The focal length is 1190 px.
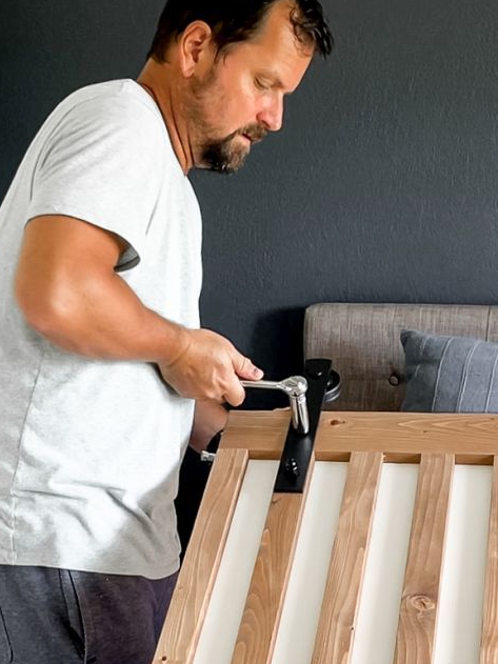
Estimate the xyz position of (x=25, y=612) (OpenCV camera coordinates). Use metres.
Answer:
(-0.30, 0.37, 1.55)

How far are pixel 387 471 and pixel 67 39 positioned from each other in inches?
66.1

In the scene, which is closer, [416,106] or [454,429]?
[454,429]

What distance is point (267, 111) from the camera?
66.6 inches

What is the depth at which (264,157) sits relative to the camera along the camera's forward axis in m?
2.75

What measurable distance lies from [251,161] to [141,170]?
4.17 ft

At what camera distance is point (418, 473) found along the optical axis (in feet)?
4.75

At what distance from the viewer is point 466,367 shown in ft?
7.88

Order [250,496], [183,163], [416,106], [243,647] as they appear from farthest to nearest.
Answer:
[416,106]
[183,163]
[250,496]
[243,647]

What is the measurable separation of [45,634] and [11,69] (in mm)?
1648

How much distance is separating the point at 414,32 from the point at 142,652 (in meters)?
1.60

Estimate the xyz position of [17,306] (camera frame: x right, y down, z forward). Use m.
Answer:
(-0.29, -0.03, 1.49)

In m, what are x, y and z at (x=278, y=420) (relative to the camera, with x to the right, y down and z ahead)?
(0.04, 0.12, 1.56)

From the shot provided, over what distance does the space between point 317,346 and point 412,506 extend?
1284 millimetres

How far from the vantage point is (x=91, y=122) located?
58.9 inches

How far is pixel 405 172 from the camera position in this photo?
270 cm

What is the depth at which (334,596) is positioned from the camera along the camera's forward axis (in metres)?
1.28

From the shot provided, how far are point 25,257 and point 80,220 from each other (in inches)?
3.2

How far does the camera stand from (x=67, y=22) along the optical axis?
2774 mm

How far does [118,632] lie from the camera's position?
1565 mm

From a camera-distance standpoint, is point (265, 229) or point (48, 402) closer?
point (48, 402)

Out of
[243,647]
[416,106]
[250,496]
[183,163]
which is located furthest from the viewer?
[416,106]

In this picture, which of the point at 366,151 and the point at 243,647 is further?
the point at 366,151
